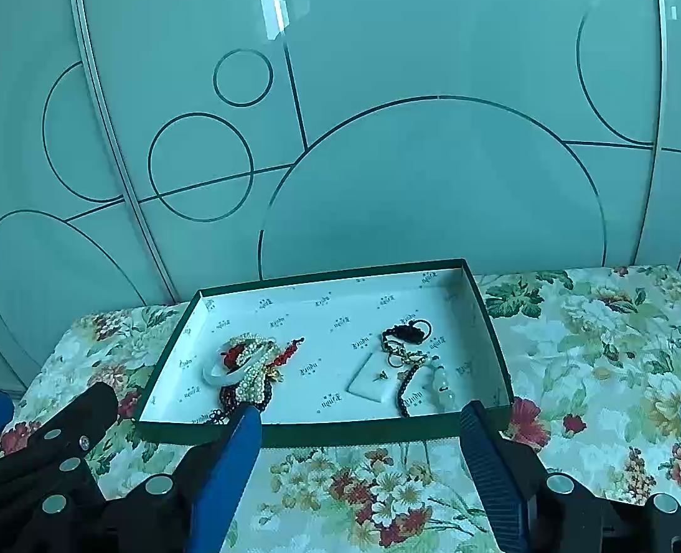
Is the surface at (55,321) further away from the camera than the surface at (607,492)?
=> yes
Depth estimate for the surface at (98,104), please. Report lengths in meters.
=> roughly 0.400 m
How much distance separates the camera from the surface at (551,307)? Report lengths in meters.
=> roughly 0.380 m
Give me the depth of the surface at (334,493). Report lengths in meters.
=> roughly 0.252 m
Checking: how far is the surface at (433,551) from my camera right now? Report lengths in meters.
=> roughly 0.200 m
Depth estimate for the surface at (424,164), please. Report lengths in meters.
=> roughly 0.430 m
